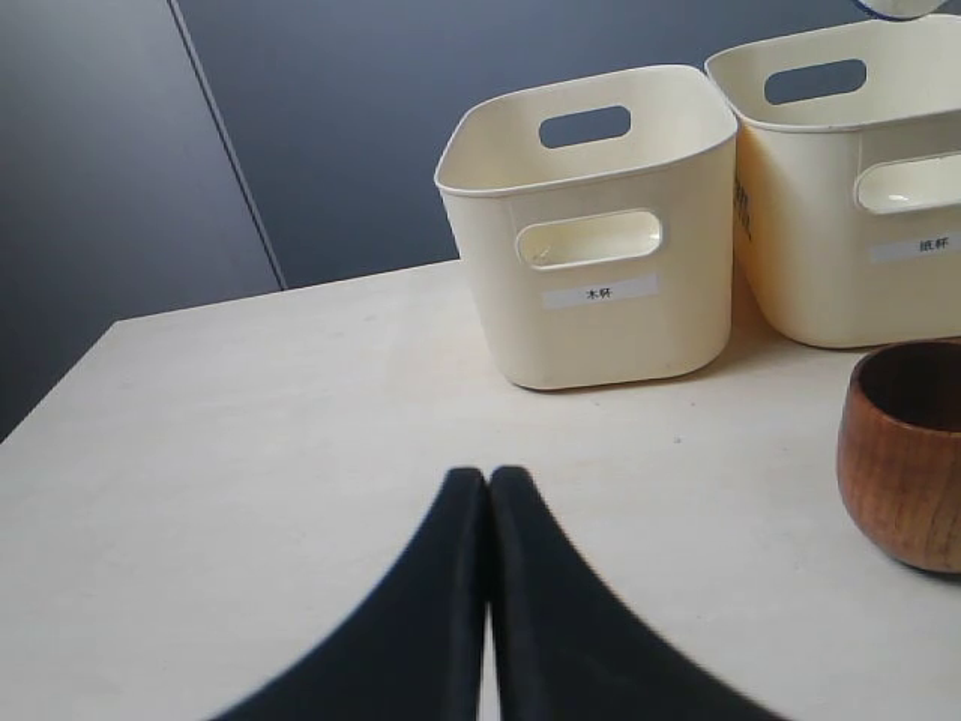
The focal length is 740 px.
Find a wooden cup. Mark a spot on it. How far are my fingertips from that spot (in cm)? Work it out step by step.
Where the fingertips would meet: pixel (488, 524), depth ≈ 12.0 cm
Wooden cup: pixel (898, 439), depth ≈ 29.3 cm
Ahead = object depth − fingertip depth = 29.3 − 12.0 = 17.3 cm
Right of the fingertips ≈ 16.4 cm
Down from the fingertips ≈ 1.2 cm
Distance = √(ahead² + right² + down²) = √(17.3² + 16.4² + 1.2²) = 23.9 cm
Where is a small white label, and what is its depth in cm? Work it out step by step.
Pixel: (638, 286)
Edges: (544, 302), (658, 284)
Apparent span = √((658 − 544)² + (302 − 284)²) = 115 px
True span ≈ 7.0 cm
Distance from the camera = focal length × true span ÷ apparent span = 740 × 7.0 ÷ 115 = 45.0 cm
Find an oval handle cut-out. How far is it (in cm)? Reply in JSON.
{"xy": [846, 75], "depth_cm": 63.7}
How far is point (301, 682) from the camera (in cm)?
6.4
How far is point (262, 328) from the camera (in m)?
0.691
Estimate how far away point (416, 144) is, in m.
1.011
